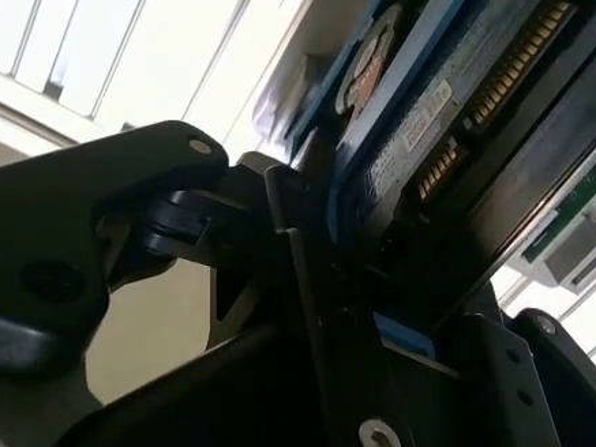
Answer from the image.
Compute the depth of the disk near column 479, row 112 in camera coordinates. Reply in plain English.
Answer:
The disk near column 479, row 112 appears at a camera distance of 100 mm.
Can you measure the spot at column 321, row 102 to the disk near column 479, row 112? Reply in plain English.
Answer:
The distance from the spot at column 321, row 102 to the disk near column 479, row 112 is 106 mm.
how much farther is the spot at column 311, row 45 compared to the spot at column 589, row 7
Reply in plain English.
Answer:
The spot at column 311, row 45 is farther from the camera than the spot at column 589, row 7 by 163 mm.
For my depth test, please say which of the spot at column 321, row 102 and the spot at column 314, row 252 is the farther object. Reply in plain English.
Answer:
Of the spot at column 321, row 102 and the spot at column 314, row 252, the camera is farther from the spot at column 321, row 102.
